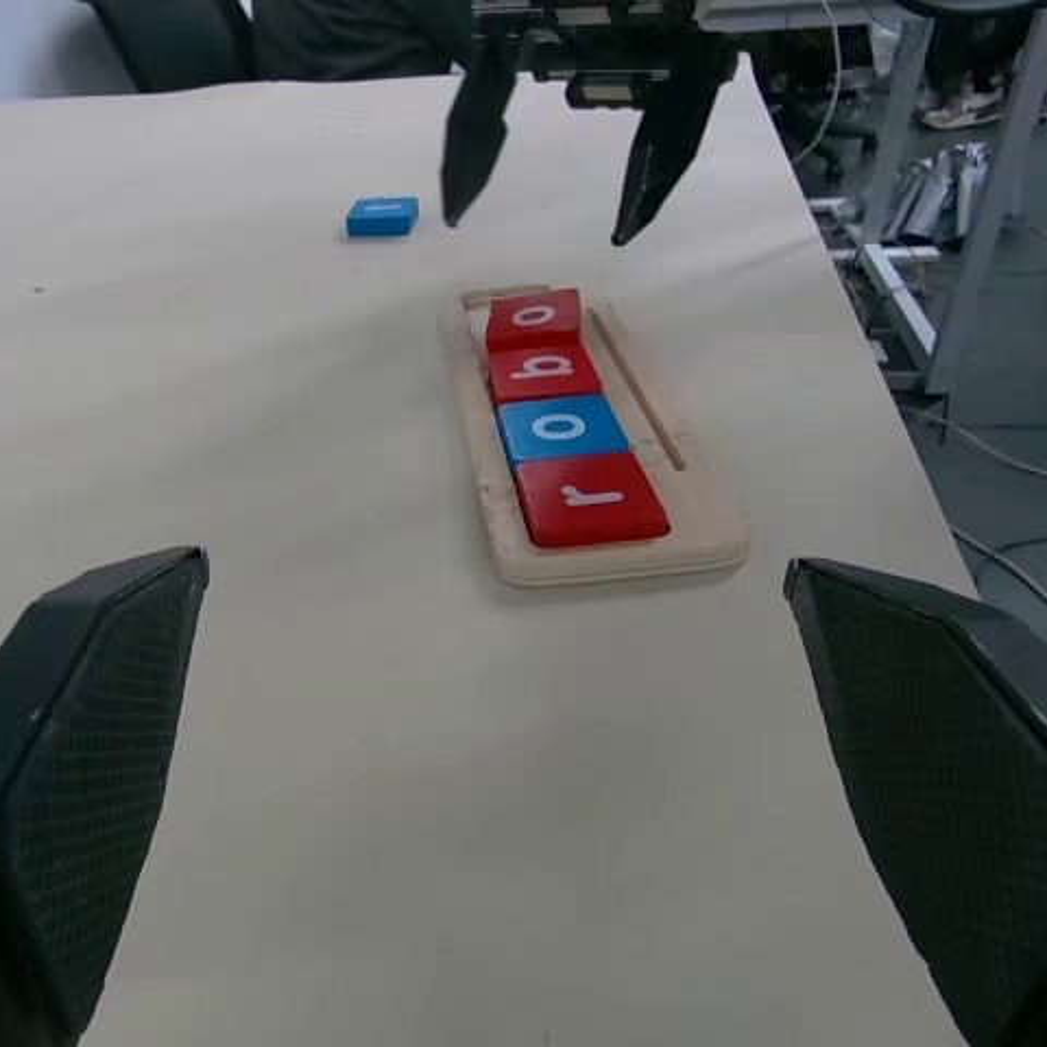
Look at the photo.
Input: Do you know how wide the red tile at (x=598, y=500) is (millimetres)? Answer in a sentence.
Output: The red tile at (x=598, y=500) has a width of 36 millimetres.
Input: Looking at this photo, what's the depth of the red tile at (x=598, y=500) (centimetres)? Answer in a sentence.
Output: The camera is separated from the red tile at (x=598, y=500) by 23.4 centimetres.
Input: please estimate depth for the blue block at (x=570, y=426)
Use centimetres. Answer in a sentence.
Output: The distance from the camera to the blue block at (x=570, y=426) is 26.5 centimetres.
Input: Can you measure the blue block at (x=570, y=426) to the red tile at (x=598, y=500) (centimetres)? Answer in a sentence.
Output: A straight line from the blue block at (x=570, y=426) to the red tile at (x=598, y=500) would be 3.9 centimetres long.
